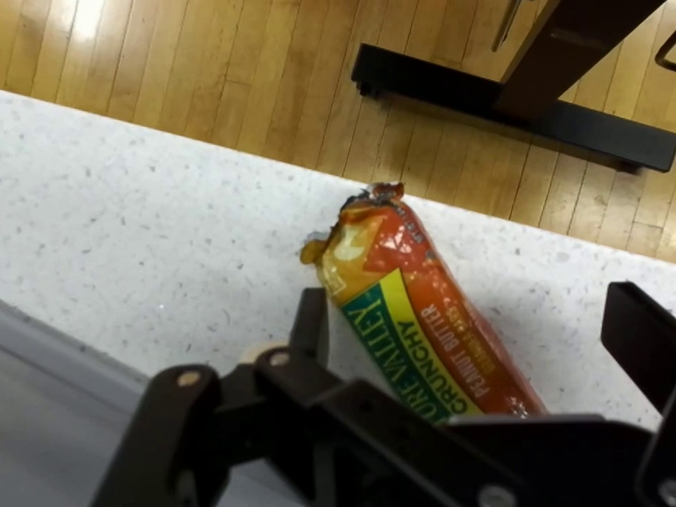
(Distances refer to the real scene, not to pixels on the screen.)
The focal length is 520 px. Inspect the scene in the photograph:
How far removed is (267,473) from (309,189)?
0.111 metres

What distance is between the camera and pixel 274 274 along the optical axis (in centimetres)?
20.5

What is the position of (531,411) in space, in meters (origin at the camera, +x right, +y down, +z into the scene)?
(0.066, 0.054, 0.173)

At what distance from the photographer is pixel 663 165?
2.751ft

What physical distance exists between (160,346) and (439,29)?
932 millimetres

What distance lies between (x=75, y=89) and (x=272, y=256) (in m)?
1.080

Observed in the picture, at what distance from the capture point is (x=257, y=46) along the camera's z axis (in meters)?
1.034

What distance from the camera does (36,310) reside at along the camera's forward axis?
218mm

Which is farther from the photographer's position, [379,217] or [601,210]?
[601,210]

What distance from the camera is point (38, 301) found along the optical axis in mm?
218

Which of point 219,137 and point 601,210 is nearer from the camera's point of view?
point 601,210

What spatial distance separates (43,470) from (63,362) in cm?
4.6

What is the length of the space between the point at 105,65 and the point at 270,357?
1145mm

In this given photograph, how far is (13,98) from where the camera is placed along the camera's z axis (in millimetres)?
219

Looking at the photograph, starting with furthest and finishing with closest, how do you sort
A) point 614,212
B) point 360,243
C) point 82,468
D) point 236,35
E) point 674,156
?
point 236,35 → point 614,212 → point 674,156 → point 82,468 → point 360,243

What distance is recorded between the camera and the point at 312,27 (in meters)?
1.015

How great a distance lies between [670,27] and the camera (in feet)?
2.942

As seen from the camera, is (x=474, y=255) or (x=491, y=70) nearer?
(x=474, y=255)

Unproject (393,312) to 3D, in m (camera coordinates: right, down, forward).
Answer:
(0.019, 0.020, 0.174)

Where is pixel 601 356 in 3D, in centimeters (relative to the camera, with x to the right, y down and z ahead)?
(9.9, 3.9, 18.9)

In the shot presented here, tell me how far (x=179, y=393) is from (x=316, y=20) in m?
1.030

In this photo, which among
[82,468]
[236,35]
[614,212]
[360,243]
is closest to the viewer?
[360,243]

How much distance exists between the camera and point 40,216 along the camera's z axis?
0.712 ft
